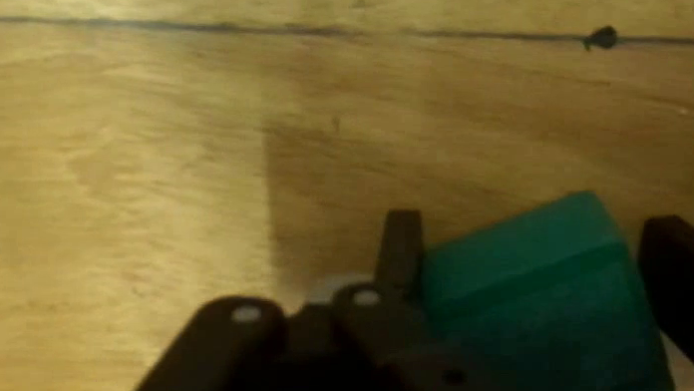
(1) Depth of the spot at pixel 611,317 from the viewer?
Solution: 13.8 cm or so.
(2) Quick one: depth of the spot at pixel 672,181?
Solution: I'd say 17.5 cm.
(3) Looking at this photo, is the spot at pixel 476,305 farther from the camera than the spot at pixel 220,13?
Solution: no
(4) How far from the camera would you say the spot at pixel 572,139 is?
Solution: 17.6 cm or so.
(5) Tell me the distance from the viewpoint to the spot at pixel 622,166.
Solution: About 17.6 cm from the camera.
(6) I want to know how far the spot at pixel 291,206 is from the camera.
Solution: 18.9 cm from the camera.
